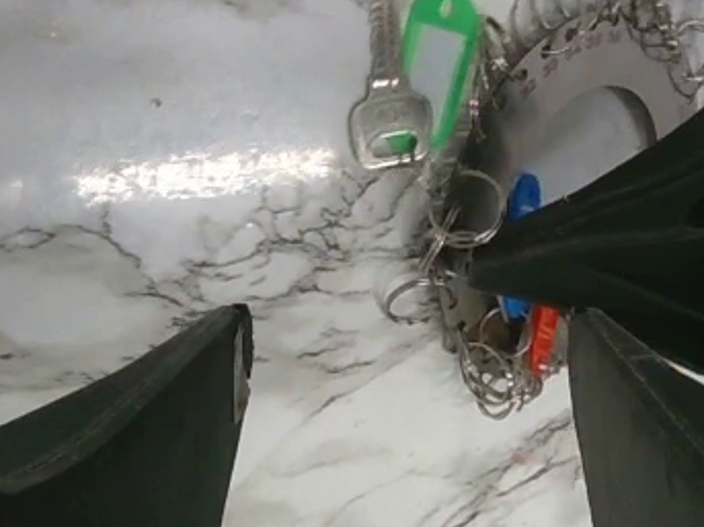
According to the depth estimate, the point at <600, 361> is 12.0 centimeters from the camera.
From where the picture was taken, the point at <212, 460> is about 12.9 centimeters away.
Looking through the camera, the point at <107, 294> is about 20.4 centimeters away.
